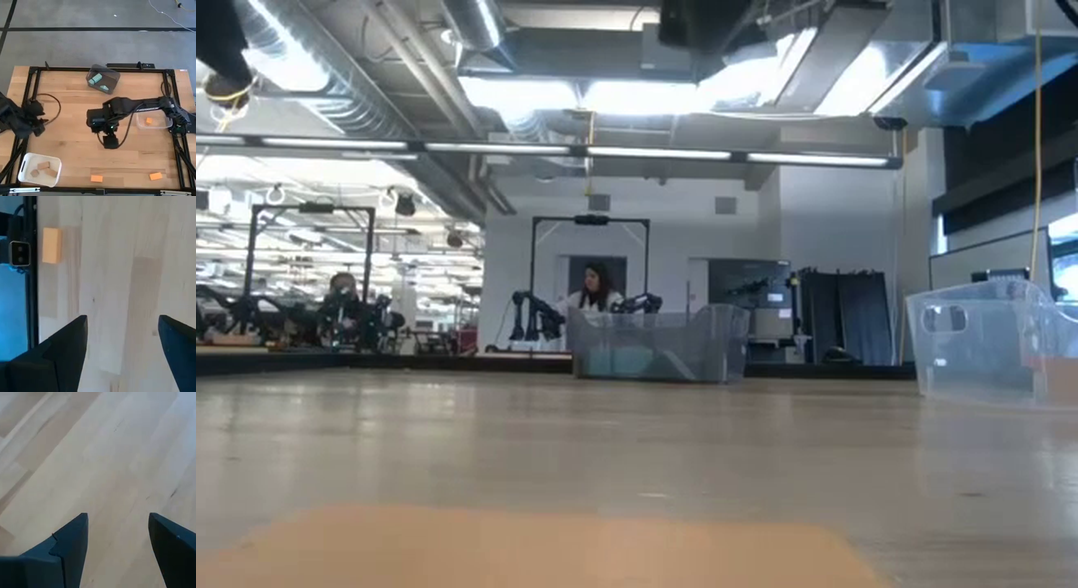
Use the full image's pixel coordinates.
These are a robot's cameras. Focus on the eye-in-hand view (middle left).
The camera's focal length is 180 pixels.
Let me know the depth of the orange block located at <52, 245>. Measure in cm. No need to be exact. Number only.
33
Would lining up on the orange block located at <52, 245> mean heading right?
Nope
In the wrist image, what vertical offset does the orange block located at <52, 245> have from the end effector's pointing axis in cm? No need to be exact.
up: 3
